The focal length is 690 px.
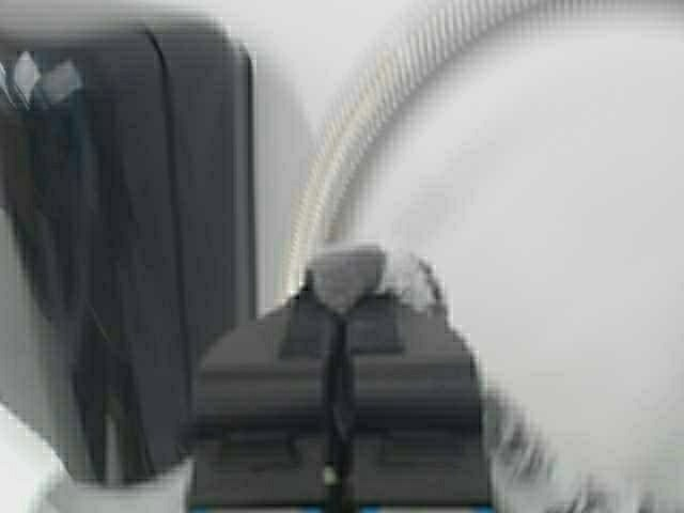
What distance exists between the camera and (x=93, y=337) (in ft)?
1.337

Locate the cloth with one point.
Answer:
[348,276]

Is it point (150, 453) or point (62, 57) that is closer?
point (62, 57)

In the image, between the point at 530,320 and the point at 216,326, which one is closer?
the point at 530,320

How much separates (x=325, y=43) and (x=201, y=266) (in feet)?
0.575

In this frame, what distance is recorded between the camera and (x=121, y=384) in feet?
1.424

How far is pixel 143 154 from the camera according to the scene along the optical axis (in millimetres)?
388

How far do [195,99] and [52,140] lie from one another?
87 millimetres

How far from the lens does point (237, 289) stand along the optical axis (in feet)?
1.611

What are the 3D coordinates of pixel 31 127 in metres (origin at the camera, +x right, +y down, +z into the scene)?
(-0.170, -0.057, 0.342)

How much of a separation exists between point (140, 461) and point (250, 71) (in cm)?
27.2

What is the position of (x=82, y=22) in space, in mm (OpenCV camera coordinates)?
(-163, -124, 386)

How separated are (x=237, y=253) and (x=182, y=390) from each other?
0.341 ft

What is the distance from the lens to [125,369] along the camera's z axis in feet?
1.417

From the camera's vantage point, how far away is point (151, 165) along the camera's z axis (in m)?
0.394

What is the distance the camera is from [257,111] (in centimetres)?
42.5

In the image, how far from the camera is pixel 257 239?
469mm
